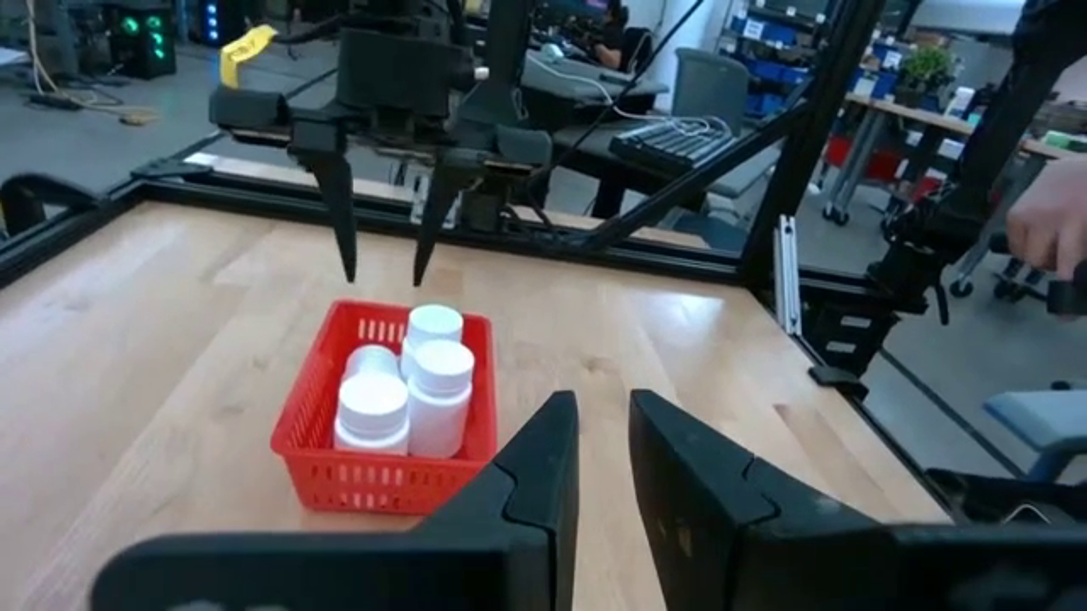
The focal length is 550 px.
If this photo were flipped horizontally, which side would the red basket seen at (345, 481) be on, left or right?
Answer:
right
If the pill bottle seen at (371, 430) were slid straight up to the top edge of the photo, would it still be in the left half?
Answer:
yes
